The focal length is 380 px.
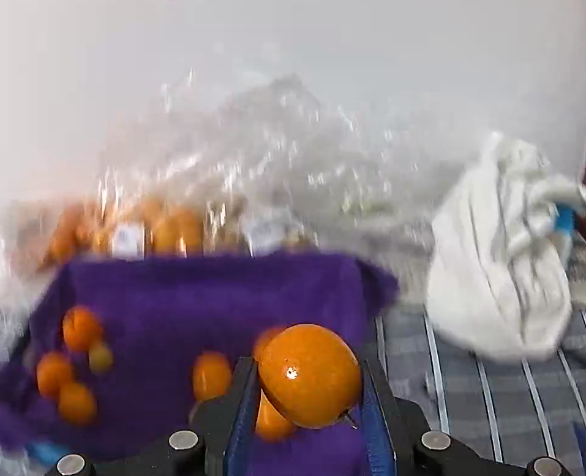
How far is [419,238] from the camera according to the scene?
1.292 ft

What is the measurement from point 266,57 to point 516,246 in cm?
33.8

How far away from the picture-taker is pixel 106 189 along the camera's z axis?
456 millimetres

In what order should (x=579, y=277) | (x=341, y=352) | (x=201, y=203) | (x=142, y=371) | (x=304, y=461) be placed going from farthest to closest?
(x=201, y=203) > (x=579, y=277) > (x=142, y=371) > (x=304, y=461) > (x=341, y=352)

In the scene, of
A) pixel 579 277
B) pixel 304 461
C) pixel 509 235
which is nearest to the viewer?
pixel 304 461

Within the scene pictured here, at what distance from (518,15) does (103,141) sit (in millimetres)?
572

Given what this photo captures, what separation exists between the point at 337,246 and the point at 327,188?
0.073 meters

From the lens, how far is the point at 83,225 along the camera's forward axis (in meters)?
0.479

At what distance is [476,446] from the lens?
20.9 cm

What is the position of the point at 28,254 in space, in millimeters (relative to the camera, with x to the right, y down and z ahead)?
(-344, 13, 403)

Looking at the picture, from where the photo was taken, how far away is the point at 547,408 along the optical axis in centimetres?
22.0

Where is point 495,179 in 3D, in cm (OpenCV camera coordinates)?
(17.7, -5.5, 29.7)

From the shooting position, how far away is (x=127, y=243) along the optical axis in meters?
0.433

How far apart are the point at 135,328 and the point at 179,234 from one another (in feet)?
0.440

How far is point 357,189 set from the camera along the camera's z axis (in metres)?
0.419

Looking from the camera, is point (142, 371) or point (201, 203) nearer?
point (142, 371)

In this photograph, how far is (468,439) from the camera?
0.704ft

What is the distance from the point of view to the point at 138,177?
1.496ft

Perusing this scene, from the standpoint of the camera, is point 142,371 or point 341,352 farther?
point 142,371

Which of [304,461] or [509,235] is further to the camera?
[509,235]

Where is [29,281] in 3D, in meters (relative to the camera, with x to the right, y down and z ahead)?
(-0.336, 0.047, 0.393)

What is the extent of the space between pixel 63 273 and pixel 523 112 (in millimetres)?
601

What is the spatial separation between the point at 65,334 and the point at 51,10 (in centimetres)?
42.5
